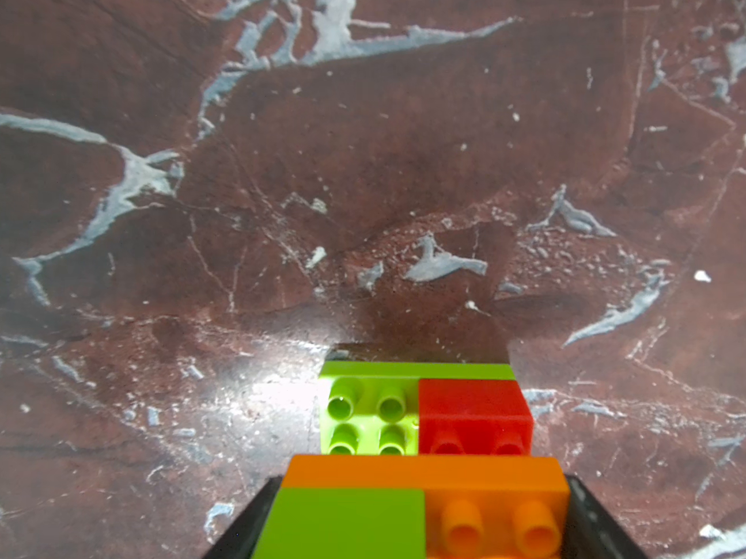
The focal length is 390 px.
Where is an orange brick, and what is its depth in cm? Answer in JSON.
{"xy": [496, 501], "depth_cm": 8.5}
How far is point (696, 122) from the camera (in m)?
0.114
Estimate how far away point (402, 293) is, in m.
0.127
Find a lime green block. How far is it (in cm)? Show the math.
Pixel: (335, 535)
Endpoints: (261, 534), (425, 536)
Size in pixels = sqrt((425 - 261)^2 + (536 - 534)^2) = 164 px
Actual size: about 3.1 cm
Depth = focal length * actual size / size in pixels = 390 * 3.1 / 164 = 7.4 cm
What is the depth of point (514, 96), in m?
0.112
